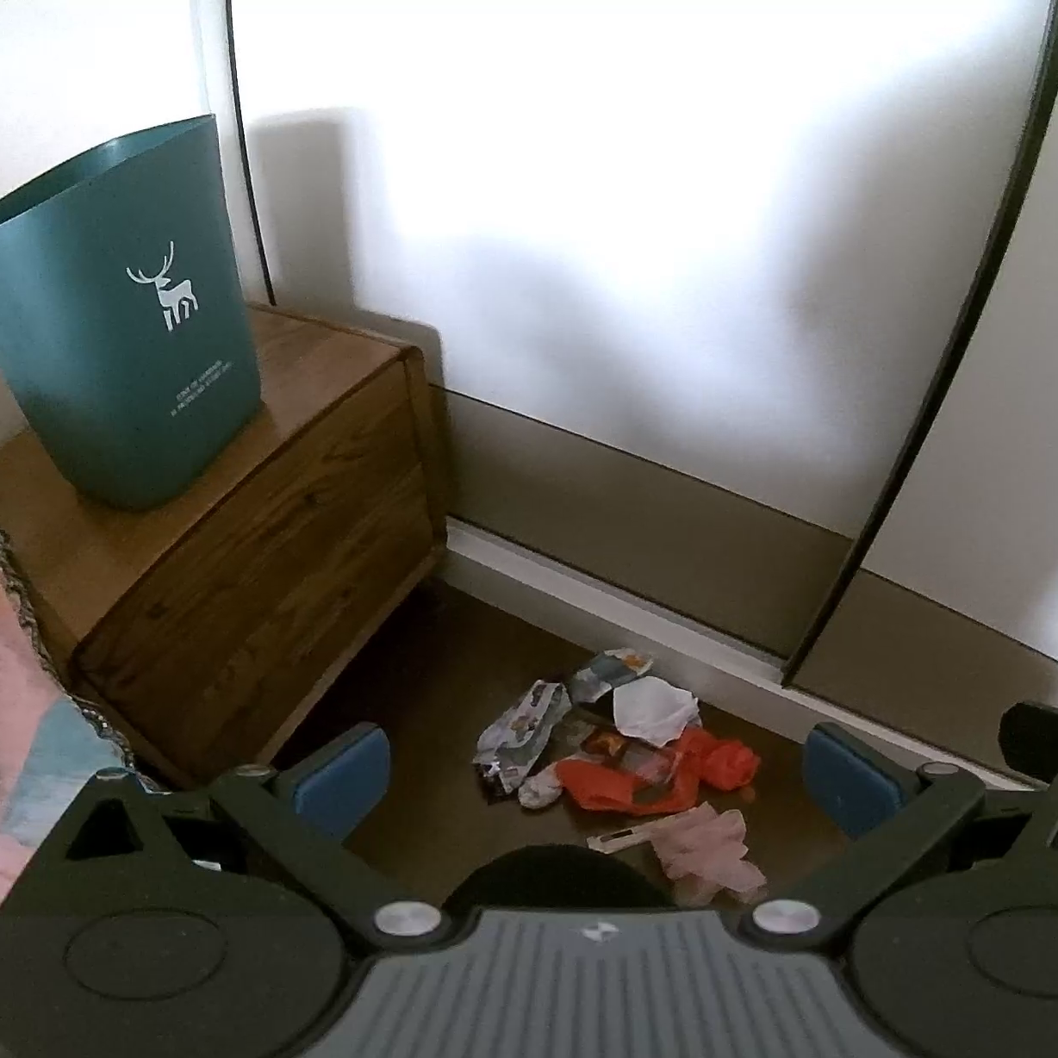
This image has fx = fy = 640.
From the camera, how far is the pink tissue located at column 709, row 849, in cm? About 89.0 cm
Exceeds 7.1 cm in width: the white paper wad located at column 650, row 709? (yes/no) Yes
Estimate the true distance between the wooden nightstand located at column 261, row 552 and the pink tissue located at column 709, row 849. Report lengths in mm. About 741 mm
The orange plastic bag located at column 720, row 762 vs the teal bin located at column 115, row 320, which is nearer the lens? The teal bin
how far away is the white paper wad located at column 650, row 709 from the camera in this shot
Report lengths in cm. About 100.9 cm
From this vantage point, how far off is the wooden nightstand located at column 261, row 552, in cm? About 67.0 cm
